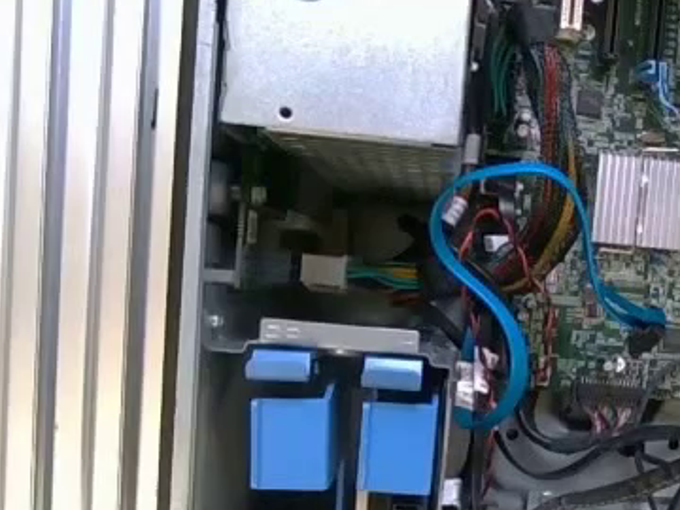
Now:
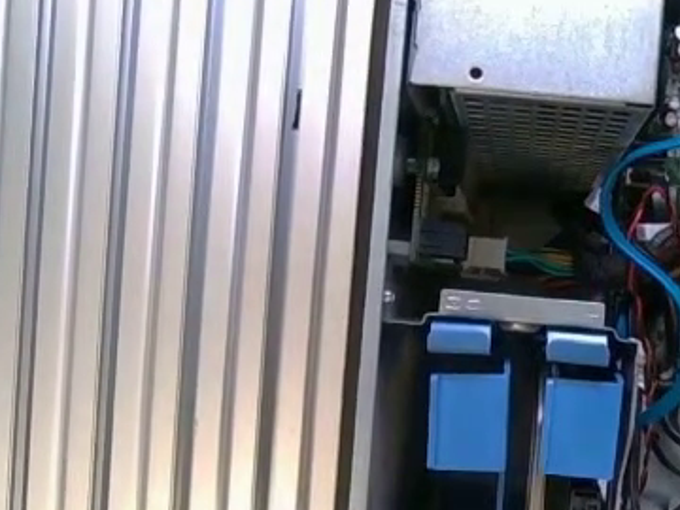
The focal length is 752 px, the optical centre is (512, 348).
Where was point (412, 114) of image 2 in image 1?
[231, 144]
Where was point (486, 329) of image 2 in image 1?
[306, 356]
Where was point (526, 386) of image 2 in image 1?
[352, 406]
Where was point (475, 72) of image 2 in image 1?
[284, 112]
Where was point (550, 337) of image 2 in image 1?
[368, 363]
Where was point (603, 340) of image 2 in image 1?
[417, 366]
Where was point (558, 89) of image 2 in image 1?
[366, 130]
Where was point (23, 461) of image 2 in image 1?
out of view
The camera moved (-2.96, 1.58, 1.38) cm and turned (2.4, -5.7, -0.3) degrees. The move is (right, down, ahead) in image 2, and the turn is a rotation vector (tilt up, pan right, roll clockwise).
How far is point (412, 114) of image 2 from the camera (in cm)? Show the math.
Same point in image 1: (231, 144)
Lens distortion: small
Corrected for the turn = (231, 144) rotated by (-2.4, 5.7, 0.3) degrees = (317, 182)
Shift in x = 317 - 412 = -95 px
Pixels from centre = 317 - 512 = -195 px
Depth = (focal length · move right - pixels from centre · move ahead) / shift = (752 · (-2.96) - (-195) · 1.38) / (-95) = (-2225.92 - (-269.1)) / (-95) = -1956.82 / (-95) = 20.6 cm
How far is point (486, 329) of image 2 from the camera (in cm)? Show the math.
Same point in image 1: (306, 356)
Lens distortion: small
Corrected for the turn = (306, 356) rotated by (-2.4, 5.7, 0.3) degrees = (384, 386)
Shift in x = 384 - 486 = -102 px
Pixels from centre = 384 - 512 = -128 px
Depth = (focal length · move right - pixels from centre · move ahead) / shift = (752 · (-2.96) - (-128) · 1.38) / (-102) = (-2225.92 - (-176.64)) / (-102) = -2049.28 / (-102) = 20.1 cm
